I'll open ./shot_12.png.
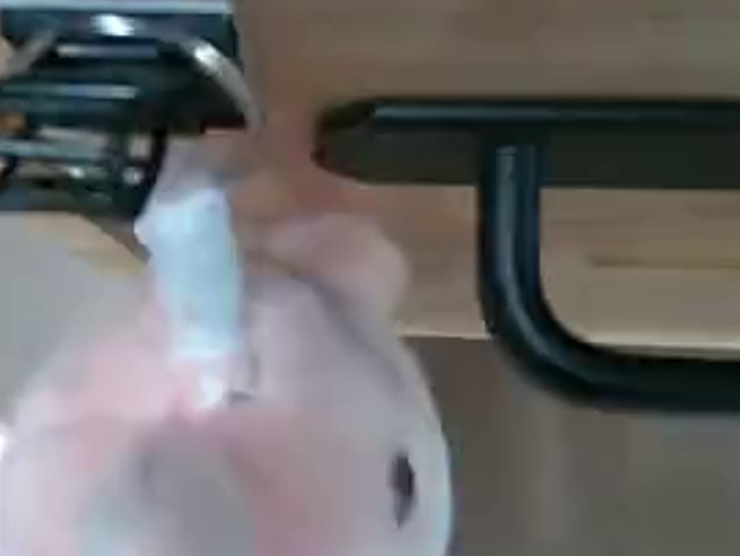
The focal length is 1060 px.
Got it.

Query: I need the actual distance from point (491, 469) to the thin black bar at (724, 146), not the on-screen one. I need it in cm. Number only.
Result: 26.0
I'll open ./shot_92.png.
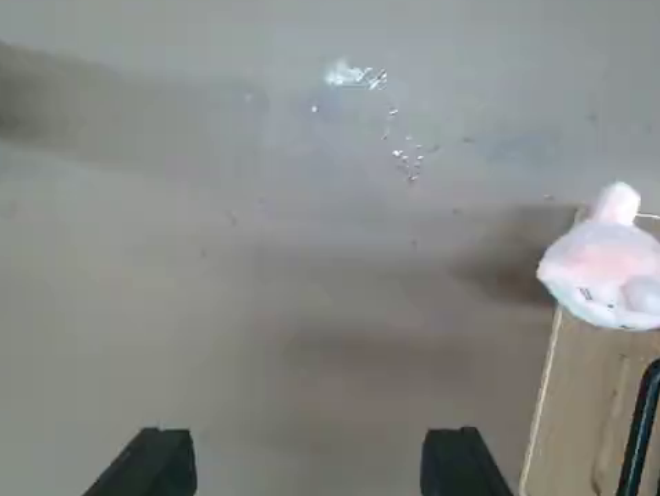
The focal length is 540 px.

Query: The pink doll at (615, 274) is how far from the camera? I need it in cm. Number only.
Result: 32.4
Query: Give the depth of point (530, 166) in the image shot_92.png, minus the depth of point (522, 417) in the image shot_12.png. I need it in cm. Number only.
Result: 17.7
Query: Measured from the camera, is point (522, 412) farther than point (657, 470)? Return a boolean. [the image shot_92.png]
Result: True
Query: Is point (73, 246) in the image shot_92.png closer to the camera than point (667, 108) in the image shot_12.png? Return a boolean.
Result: False
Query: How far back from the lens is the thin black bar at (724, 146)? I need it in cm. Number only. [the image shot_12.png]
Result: 12.6
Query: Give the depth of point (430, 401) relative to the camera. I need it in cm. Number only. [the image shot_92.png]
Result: 59.7
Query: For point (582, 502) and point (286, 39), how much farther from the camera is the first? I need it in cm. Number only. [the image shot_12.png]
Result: 26.5
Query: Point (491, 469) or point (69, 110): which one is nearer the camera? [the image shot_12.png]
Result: point (69, 110)
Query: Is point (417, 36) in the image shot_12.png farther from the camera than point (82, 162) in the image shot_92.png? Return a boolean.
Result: False
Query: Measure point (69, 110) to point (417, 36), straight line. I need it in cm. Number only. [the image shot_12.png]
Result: 3.3
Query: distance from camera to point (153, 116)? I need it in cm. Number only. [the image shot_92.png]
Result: 57.2
